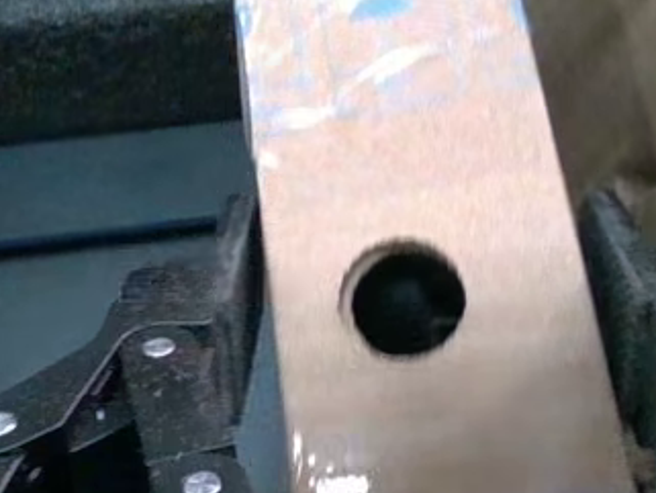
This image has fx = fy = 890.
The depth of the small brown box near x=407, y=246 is 14.3 cm.
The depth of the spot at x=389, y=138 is 14.8 cm.
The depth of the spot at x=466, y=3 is 15.4 cm.
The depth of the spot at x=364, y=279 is 14.4 cm.
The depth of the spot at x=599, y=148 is 19.1 cm.
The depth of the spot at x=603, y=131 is 18.9 cm.
